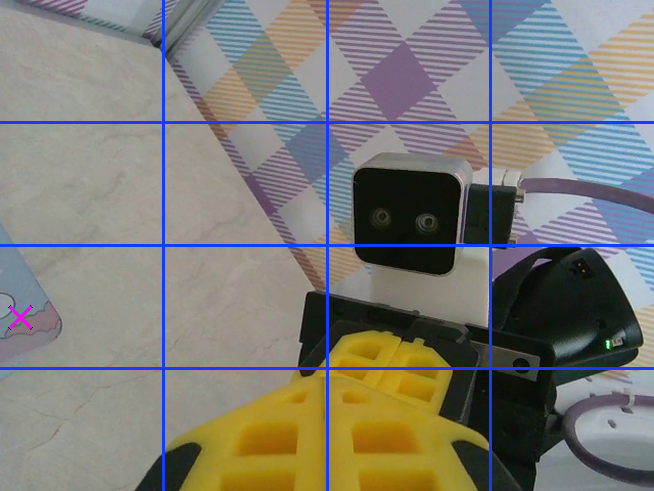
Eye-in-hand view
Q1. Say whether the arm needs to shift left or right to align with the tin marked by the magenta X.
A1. left

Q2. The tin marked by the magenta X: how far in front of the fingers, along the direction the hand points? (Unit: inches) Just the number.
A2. 5.8

